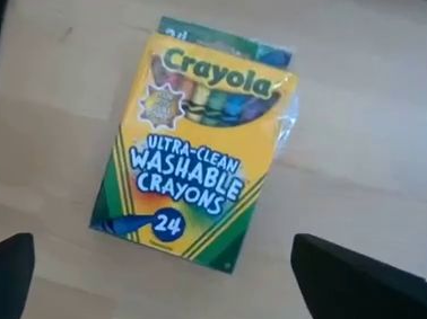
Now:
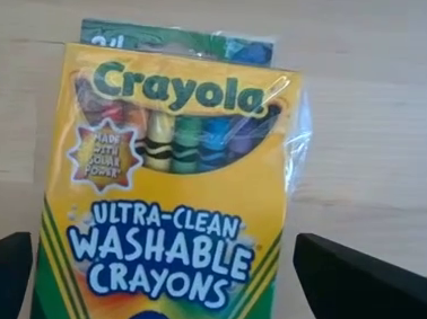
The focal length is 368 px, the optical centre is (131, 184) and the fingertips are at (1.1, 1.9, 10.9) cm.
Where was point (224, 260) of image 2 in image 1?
[224, 185]
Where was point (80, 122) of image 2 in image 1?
[150, 82]
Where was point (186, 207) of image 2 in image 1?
[207, 147]
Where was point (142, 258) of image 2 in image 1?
[173, 174]
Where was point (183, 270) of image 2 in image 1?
[197, 186]
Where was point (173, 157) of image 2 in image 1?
[204, 114]
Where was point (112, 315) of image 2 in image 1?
[147, 205]
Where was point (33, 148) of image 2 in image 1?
[112, 97]
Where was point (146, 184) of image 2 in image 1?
[184, 128]
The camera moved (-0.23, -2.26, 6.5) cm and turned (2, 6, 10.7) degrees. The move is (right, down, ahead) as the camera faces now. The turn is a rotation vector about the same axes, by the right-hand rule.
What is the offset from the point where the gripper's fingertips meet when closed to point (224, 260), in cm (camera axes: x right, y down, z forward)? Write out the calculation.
Match in image 1: (224, 185)
Lens distortion: small
Without the rotation = (224, 185) rotated by (-2, -6, -10.7) degrees = (184, 184)
Parallax in y = 184 - 260 = -76 px
Pixels from centre = 184 - 184 = 0 px
Depth = (focal length * move down - pixels from centre * move ahead) / parallax = (368 * (-2.26) - 0 * 6.5) / (-76) = (-831.68 - 0) / (-76) = -831.68 / (-76) = 10.9 cm
Right of the camera = (x - centre x) * depth / focal length = (224 - 131) * 10.9 / 368 = 2.8 cm
Down from the camera = (y - centre y) * depth / focal length = (260 - 184) * 10.9 / 368 = 2.3 cm
From the fingertips = (right, down, depth) - fingertips = (2.8, 2.3, 10.9) - (1.1, 1.9, 10.9) = (1.7, 0.4, 0.0) cm
Between the fingers? yes
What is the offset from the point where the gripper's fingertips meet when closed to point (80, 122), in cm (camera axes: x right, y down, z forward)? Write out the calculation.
Match in image 1: (150, 82)
Lens distortion: small
Without the rotation = (150, 82) rotated by (-2, -6, -10.7) degrees = (94, 97)
Parallax in y = 97 - 122 = -25 px
Pixels from centre = 97 - 184 = -87 px
Depth = (focal length * move down - pixels from centre * move ahead) / parallax = (368 * (-2.26) - (-87) * 6.5) / (-25) = (-831.68 - (-565.5)) / (-25) = -266.18 / (-25) = 10.6 cm
Right of the camera = (x - centre x) * depth / focal length = (80 - 131) * 10.6 / 368 = -1.5 cm
Down from the camera = (y - centre y) * depth / focal length = (122 - 184) * 10.6 / 368 = -1.8 cm
From the fingertips = (right, down, depth) - fingertips = (-1.5, -1.8, 10.6) - (1.1, 1.9, 10.9) = (-2.6, -3.7, -0.3) cm
Between the fingers? no
